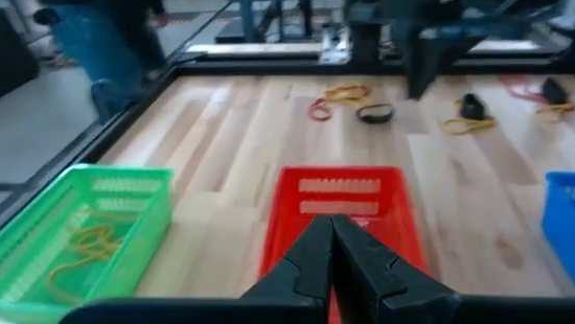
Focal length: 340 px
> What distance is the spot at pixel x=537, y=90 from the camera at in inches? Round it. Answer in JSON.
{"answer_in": 21}
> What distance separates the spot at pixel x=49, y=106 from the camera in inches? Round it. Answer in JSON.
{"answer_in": 107}
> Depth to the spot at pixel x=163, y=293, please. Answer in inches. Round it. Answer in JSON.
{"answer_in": 11}
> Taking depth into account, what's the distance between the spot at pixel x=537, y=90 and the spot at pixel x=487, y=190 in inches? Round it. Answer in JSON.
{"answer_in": 12}
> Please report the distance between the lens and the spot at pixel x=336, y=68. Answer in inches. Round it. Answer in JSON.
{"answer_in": 25}
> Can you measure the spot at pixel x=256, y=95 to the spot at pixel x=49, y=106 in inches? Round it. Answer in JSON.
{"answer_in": 111}
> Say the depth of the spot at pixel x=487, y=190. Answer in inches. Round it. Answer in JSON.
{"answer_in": 14}
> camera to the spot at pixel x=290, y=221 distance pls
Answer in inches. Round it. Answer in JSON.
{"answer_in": 13}
